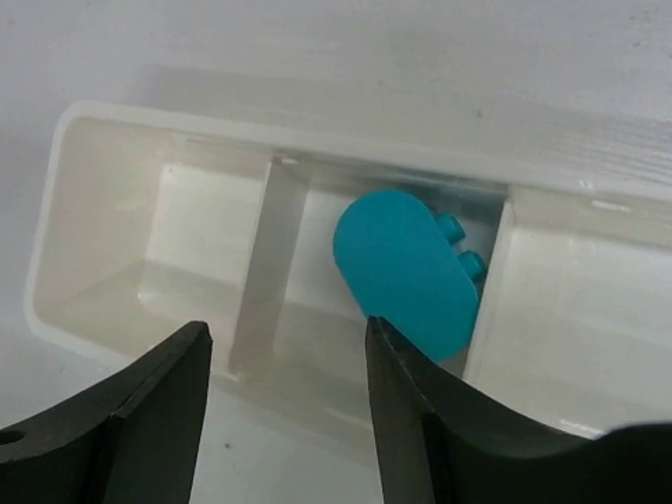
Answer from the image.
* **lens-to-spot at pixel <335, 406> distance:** 23.8 centimeters
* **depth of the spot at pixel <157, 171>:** 26.7 centimeters
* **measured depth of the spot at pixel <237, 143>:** 20.0 centimeters
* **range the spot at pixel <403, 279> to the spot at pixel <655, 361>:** 9.2 centimeters
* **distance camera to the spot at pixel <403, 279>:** 19.1 centimeters
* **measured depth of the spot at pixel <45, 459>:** 5.8 centimeters
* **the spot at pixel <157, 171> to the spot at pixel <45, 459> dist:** 22.4 centimeters
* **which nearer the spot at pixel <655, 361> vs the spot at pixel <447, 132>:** the spot at pixel <655, 361>
